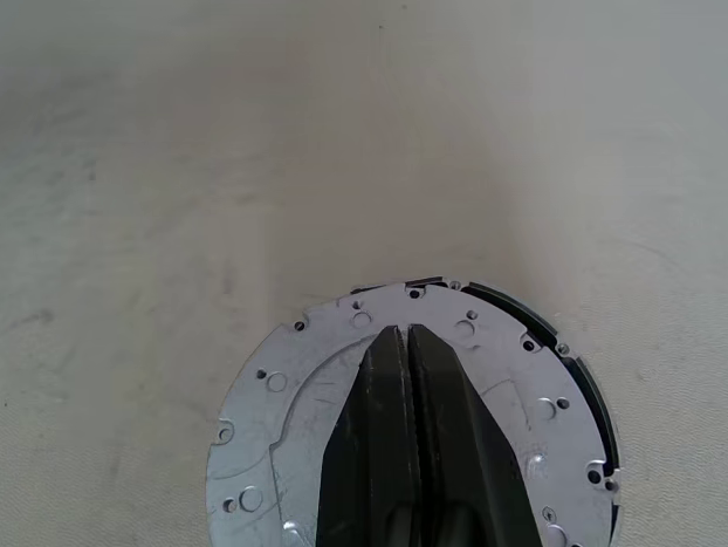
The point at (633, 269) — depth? 128 millimetres
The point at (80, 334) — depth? 137 millimetres
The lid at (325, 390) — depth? 104 millimetres
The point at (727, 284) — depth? 123 millimetres
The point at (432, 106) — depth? 166 millimetres
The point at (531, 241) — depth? 135 millimetres
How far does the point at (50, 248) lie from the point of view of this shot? 156 millimetres
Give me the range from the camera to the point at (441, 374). 85 millimetres
